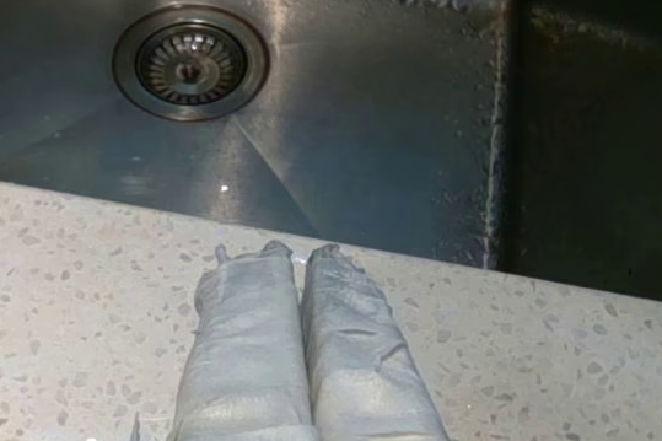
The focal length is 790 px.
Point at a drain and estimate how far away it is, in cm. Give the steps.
Location: (189, 63)
Edges: (113, 63), (265, 63)
Size in pixels = 265 - 113 = 152 px
Actual size ~ 11.5 cm
Distance = focal length * actual size / size in pixels = 790 * 11.5 / 152 = 59.8 cm
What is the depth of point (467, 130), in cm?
57.2
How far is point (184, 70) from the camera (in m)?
0.597
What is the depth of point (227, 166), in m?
0.560
